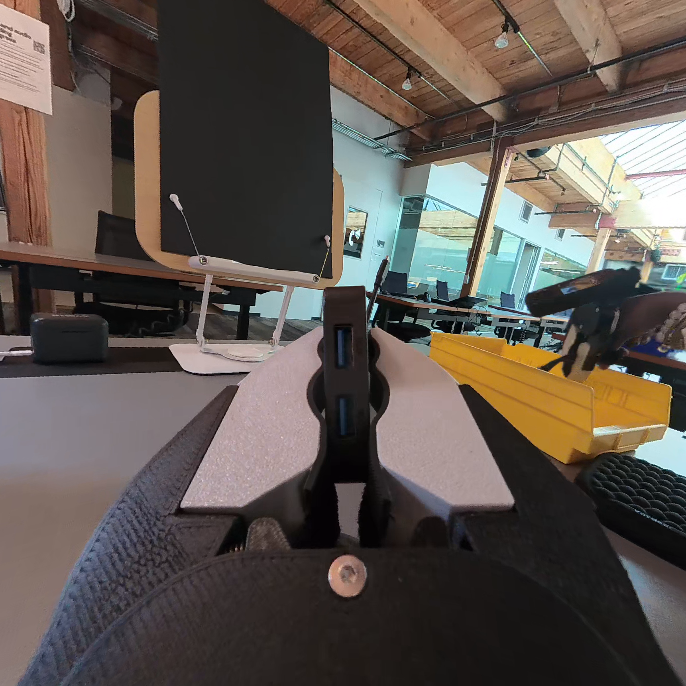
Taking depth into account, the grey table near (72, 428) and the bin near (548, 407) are 511 mm apart.
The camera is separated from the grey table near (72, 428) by 296 mm.
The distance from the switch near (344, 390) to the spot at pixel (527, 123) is 5462 mm.
